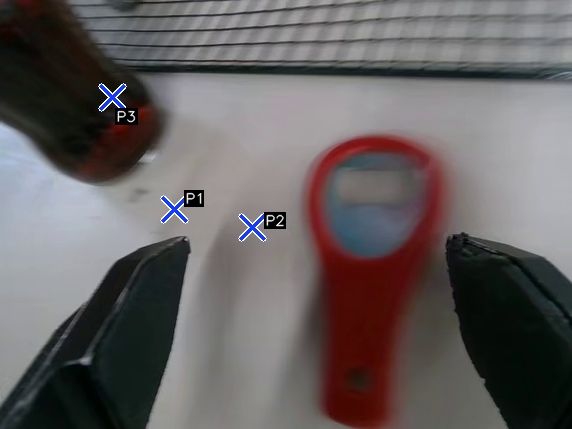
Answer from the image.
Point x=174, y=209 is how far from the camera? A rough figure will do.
14 cm
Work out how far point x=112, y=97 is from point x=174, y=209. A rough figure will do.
5 cm
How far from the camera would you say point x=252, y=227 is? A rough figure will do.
12 cm
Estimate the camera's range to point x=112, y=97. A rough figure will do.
14 cm
